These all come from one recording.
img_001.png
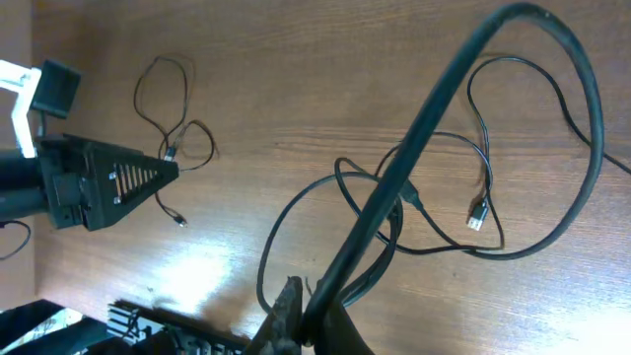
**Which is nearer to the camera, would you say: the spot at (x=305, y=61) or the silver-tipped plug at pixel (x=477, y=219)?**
silver-tipped plug at pixel (x=477, y=219)

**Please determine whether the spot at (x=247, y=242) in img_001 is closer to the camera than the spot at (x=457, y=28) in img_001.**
no

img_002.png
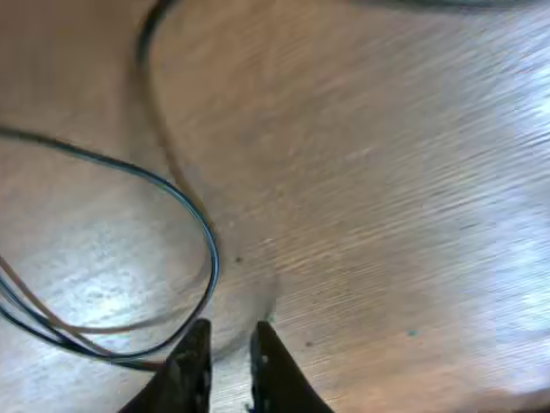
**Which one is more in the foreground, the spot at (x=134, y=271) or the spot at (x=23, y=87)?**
spot at (x=23, y=87)

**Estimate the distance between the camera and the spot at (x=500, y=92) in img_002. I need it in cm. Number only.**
13.9

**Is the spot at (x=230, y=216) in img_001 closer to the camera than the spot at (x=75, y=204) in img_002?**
no

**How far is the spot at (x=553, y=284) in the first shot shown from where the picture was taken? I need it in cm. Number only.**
34.6

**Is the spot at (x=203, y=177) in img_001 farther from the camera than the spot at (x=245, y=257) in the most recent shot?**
yes

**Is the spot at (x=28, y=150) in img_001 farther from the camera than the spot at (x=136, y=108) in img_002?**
yes

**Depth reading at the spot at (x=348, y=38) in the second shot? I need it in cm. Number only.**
13.1

